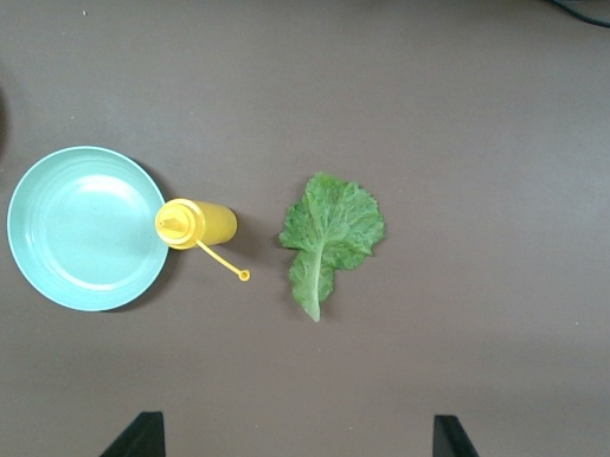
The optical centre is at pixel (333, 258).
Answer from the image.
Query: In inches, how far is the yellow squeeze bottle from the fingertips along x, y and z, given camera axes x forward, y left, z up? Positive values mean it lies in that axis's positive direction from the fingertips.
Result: [10.0, 4.9, 3.6]
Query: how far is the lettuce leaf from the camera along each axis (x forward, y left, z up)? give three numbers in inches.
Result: [21.7, -0.1, 1.5]
